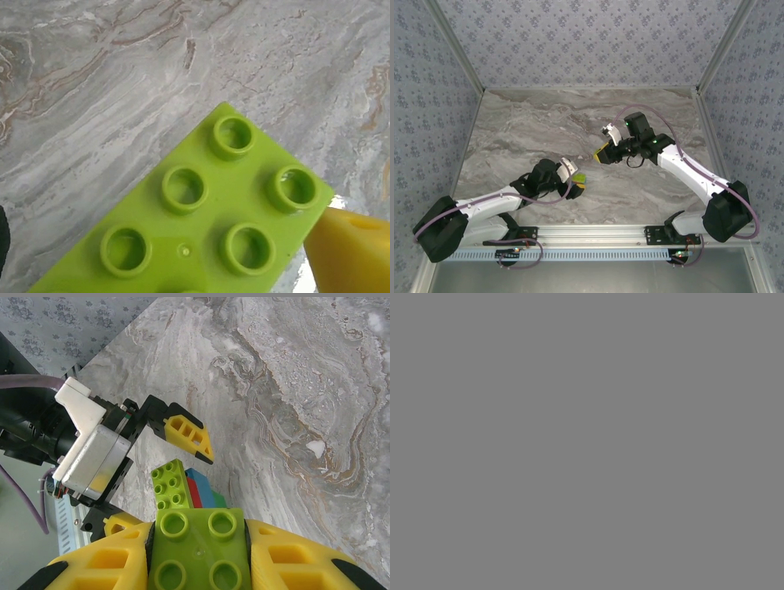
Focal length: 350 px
**Question:** From the camera, how far is the lime-green brick seen at column 200, row 233? Answer in centimeters. Answer in a sentence.
**Answer:** The photo places the lime-green brick seen at column 200, row 233 at a depth of 6.6 centimetres.

